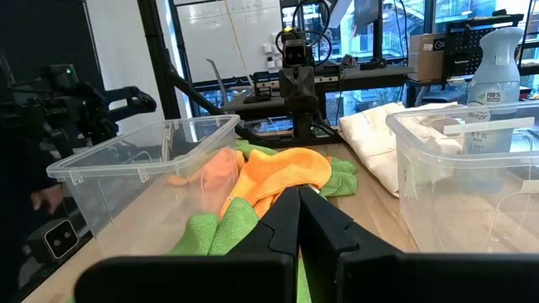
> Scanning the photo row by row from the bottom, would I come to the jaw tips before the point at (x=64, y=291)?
No.
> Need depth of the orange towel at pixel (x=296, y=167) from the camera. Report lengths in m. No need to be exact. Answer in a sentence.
The z-distance from the camera to the orange towel at pixel (x=296, y=167) is 0.50 m.
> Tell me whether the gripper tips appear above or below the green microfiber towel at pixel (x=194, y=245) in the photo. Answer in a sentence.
In the photo, the gripper tips are above the green microfiber towel at pixel (x=194, y=245).
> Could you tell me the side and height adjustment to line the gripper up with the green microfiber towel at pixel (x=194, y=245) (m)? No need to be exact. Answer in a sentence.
Before approaching the green microfiber towel at pixel (x=194, y=245), the arm must first move 0.09 m left and 0.13 m down.
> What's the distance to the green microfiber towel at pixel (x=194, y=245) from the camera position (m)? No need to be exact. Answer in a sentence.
Measured from the camera, the green microfiber towel at pixel (x=194, y=245) is 0.27 m away.
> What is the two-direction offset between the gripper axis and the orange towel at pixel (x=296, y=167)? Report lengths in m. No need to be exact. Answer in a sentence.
Aligning the claw with the orange towel at pixel (x=296, y=167) in the tool frame takes 0.03 m right and 0.15 m down.
